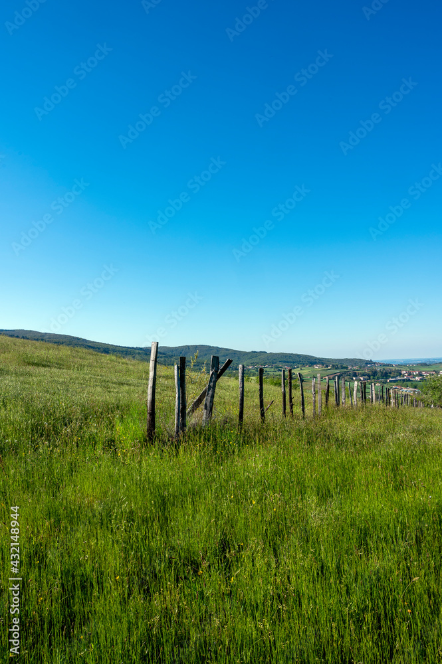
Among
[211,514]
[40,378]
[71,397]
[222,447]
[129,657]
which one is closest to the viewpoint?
[129,657]

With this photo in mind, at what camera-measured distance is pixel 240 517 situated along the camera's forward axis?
3893mm

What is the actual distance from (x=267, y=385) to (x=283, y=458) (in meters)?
37.8

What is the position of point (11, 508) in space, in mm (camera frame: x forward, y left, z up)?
(3795, 2485, -2094)

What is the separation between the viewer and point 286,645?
2270 mm

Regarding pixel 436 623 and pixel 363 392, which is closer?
pixel 436 623

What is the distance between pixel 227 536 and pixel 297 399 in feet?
93.0

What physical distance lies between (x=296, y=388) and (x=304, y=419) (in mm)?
29788

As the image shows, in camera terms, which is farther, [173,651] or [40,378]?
[40,378]

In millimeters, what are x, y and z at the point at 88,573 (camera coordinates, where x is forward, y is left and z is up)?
(3021, 1256, -2283)

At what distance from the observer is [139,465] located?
585 cm

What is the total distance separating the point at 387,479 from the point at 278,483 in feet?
6.19

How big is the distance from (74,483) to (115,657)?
10.2ft

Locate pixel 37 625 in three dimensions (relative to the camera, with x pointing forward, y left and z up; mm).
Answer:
(2520, 1445, -2317)

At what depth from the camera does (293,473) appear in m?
5.39

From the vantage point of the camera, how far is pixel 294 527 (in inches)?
147

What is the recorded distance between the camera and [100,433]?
7.63 metres

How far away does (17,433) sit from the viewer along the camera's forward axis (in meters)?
6.98

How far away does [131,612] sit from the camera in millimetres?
2525

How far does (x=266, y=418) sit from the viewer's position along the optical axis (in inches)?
452

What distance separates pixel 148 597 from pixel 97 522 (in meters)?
1.41

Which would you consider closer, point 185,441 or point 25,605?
point 25,605

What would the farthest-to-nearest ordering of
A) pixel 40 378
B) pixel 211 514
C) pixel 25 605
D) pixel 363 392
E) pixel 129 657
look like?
pixel 363 392 > pixel 40 378 > pixel 211 514 > pixel 25 605 > pixel 129 657
